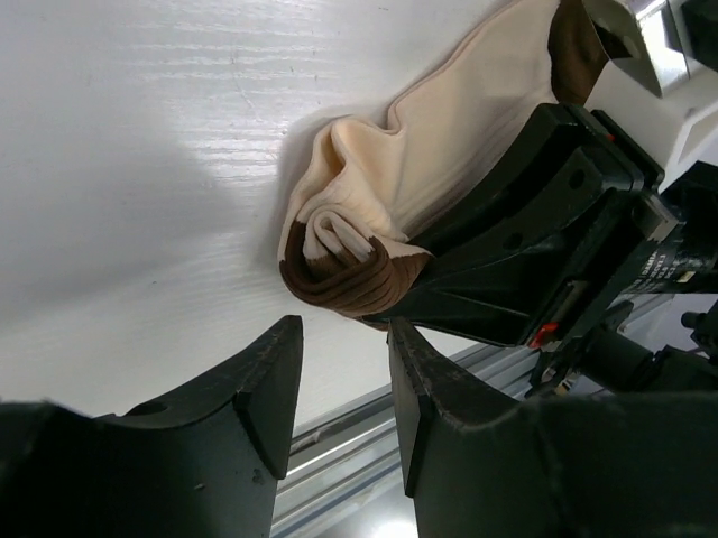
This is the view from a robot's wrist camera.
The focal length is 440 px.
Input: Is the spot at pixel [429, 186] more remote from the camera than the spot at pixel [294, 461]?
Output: no
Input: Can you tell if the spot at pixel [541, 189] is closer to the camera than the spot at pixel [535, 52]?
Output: yes
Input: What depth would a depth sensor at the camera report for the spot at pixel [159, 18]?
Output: 12.6 cm
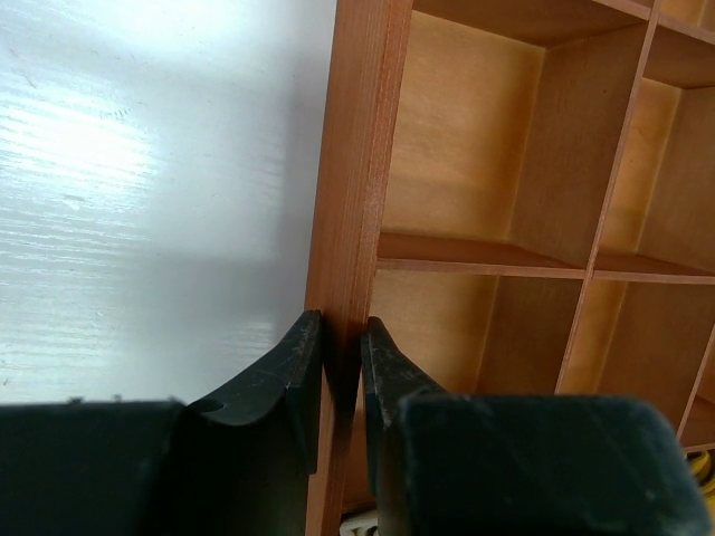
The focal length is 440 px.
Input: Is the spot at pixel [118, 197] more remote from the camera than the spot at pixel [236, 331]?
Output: no
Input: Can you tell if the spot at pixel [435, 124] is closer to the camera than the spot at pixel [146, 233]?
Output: no
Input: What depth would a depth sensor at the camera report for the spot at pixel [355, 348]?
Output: 12.0 cm
